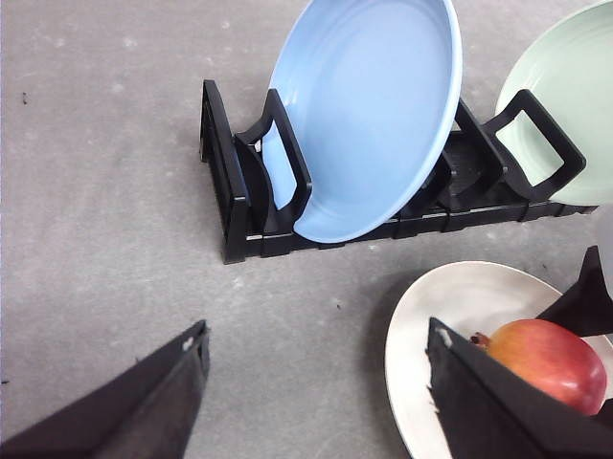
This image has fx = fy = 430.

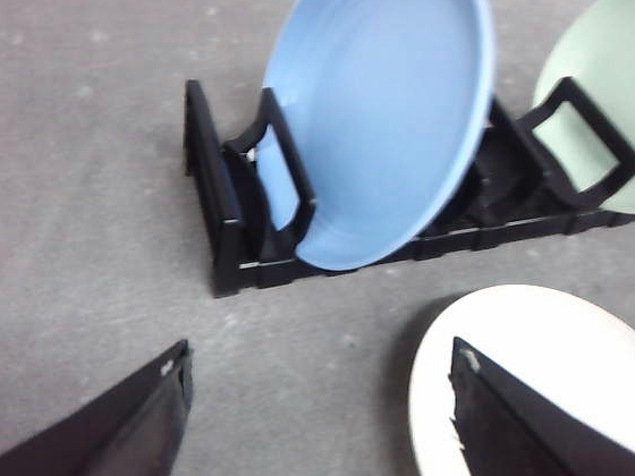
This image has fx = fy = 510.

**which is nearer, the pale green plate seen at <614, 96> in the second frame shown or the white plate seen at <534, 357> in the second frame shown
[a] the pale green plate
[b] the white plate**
[b] the white plate

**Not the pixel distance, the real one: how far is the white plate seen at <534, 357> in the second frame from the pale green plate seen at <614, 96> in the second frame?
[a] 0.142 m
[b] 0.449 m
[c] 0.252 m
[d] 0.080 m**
[c] 0.252 m

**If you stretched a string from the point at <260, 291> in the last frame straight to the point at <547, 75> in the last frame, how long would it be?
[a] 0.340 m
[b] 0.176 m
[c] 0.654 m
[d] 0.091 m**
[a] 0.340 m

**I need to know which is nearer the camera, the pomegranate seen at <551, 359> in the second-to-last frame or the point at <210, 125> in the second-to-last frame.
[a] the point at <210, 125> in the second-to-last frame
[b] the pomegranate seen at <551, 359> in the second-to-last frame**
[b] the pomegranate seen at <551, 359> in the second-to-last frame

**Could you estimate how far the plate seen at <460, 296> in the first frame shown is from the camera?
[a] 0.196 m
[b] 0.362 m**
[b] 0.362 m

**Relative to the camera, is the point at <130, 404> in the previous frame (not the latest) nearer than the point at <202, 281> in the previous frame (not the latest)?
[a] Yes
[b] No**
[a] Yes

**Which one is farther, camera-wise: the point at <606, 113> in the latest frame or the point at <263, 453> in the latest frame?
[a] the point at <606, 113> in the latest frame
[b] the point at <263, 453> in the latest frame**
[a] the point at <606, 113> in the latest frame

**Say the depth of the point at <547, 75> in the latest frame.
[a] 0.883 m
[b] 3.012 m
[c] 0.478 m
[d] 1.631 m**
[c] 0.478 m

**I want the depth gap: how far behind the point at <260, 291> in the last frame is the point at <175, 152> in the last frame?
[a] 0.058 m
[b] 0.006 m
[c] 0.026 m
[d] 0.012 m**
[a] 0.058 m

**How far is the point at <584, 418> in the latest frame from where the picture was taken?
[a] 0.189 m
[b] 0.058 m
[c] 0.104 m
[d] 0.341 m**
[d] 0.341 m

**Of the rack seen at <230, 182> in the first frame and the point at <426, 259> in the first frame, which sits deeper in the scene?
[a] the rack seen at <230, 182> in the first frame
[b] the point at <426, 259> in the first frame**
[b] the point at <426, 259> in the first frame

